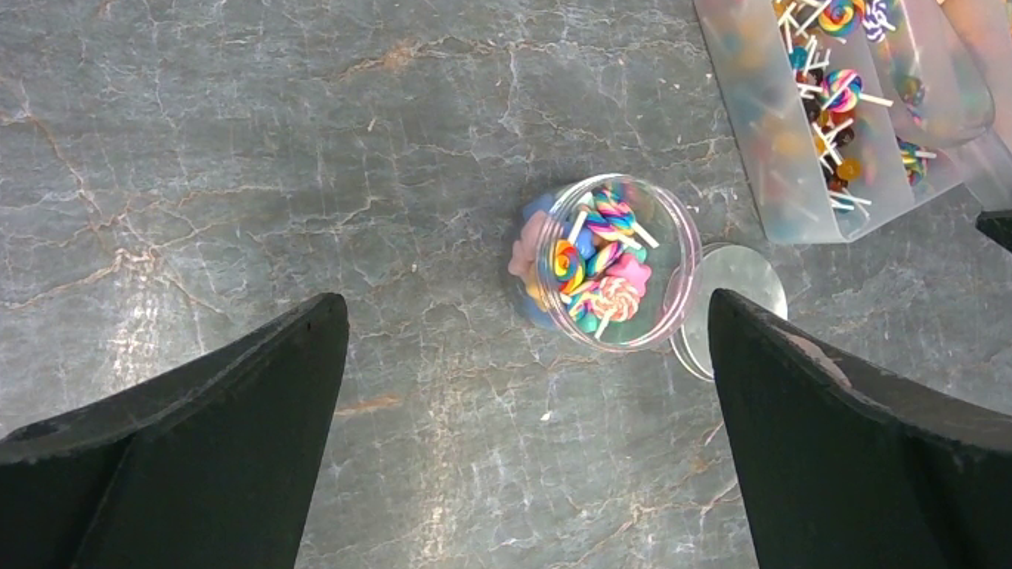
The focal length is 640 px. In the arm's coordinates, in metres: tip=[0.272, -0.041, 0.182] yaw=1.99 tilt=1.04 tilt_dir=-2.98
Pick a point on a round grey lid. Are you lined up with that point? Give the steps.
Round grey lid: pixel (733, 268)
Spot straight below the gripper: (384, 297)
Error right in the image ~ 0.204 m
Error up in the image ~ 0.016 m
Image right, in the arm's axes = (cos(yaw), sin(yaw)) = (cos(1.99), sin(1.99)) = (-0.407, 0.913)
Image up, in the arm's axes = (-sin(yaw), cos(yaw)) = (-0.913, -0.407)
Move = error right * image right + error up * image up = 0.204 * (-0.407, 0.913) + 0.016 * (-0.913, -0.407) = (-0.098, 0.180) m
Goal = tip + move = (0.272, -0.041) + (-0.098, 0.180) = (0.174, 0.139) m
Distance to move = sqrt((-0.098)**2 + 0.180**2) = 0.205 m
Lined up (within 0.02 m)? 0.205 >= 0.02, so no
